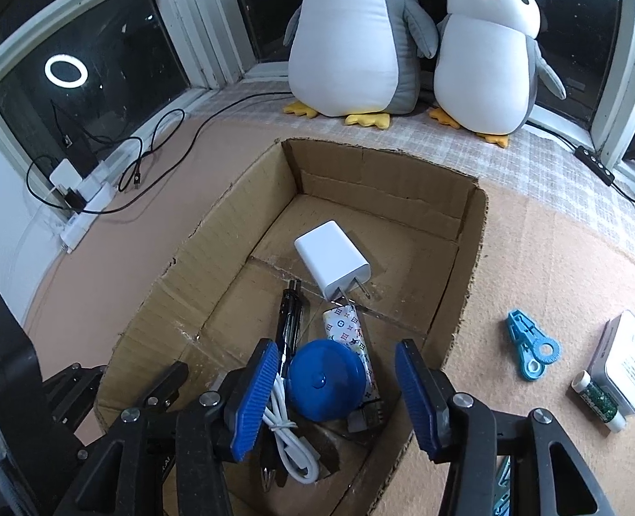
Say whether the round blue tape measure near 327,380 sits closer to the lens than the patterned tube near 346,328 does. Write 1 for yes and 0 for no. 1
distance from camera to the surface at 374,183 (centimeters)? 21.1 centimeters
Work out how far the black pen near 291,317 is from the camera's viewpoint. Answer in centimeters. 18.6 centimeters
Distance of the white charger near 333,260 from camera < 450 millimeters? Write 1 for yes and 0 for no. 1
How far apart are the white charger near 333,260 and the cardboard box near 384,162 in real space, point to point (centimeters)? 8.0 centimeters
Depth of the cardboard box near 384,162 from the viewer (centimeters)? 19.1 centimeters
